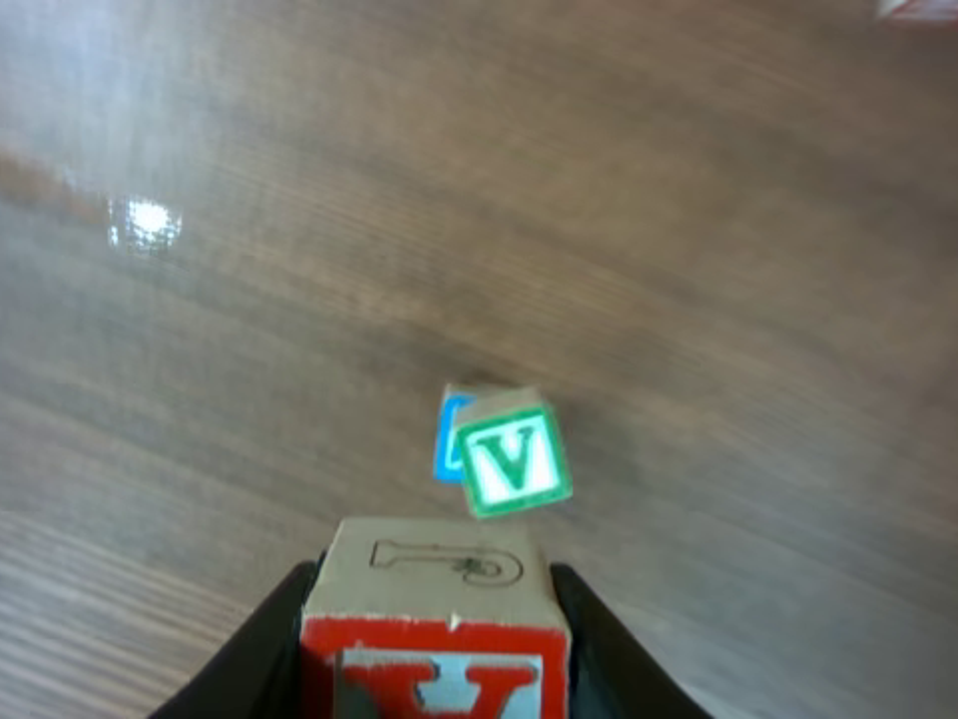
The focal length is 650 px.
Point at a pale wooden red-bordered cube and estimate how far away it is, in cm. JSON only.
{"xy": [434, 620], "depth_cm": 7.2}
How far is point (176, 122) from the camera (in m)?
0.24
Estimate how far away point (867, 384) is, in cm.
24.3
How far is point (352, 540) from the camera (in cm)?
9.3
